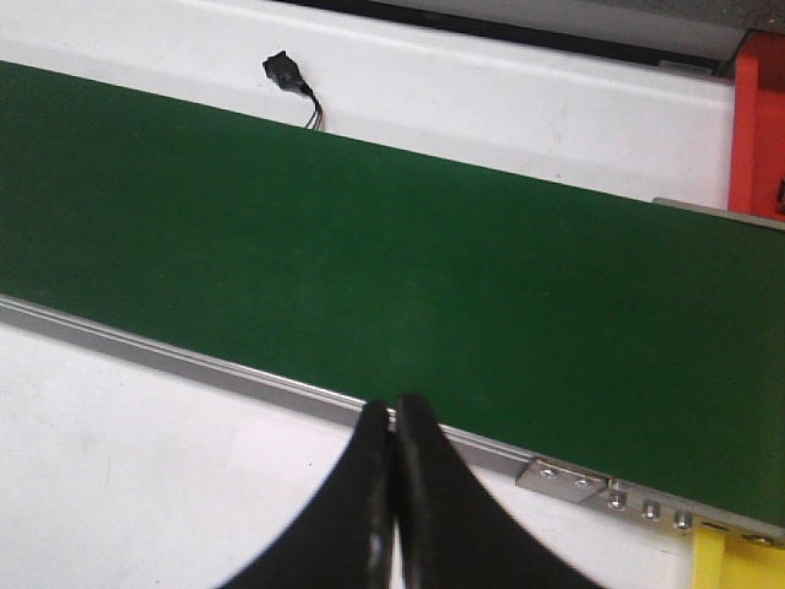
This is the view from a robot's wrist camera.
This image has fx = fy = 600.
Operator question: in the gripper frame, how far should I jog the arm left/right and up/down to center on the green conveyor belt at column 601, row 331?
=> right: 3.9 inches / down: 2.1 inches
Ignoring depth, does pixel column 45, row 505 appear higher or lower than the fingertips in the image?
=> lower
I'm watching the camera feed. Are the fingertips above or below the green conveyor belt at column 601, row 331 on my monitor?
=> below
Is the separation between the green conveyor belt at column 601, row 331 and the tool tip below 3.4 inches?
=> no
